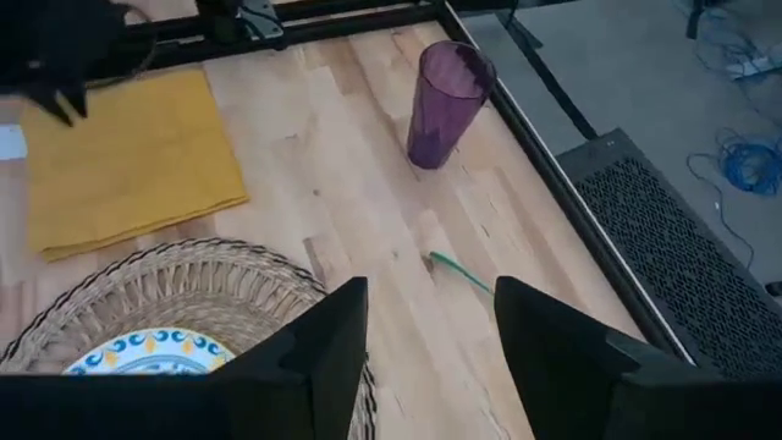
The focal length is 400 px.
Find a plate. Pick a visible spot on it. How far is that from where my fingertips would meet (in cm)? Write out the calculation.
Where the fingertips would meet: pixel (431, 290), depth ~ 10.9 cm
Plate: pixel (169, 350), depth ~ 39.9 cm
Ahead = object depth - fingertip depth = 39.9 - 10.9 = 29.0 cm
Right of the fingertips ~ -23.7 cm
Down from the fingertips ~ 11.0 cm
Total distance = sqrt(ahead**2 + right**2 + down**2) = sqrt(29.0**2 + (-23.7)**2 + 11.0**2) = 39.0 cm
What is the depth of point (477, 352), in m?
0.46
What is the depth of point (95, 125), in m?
0.51
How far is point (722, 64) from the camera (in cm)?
208.6
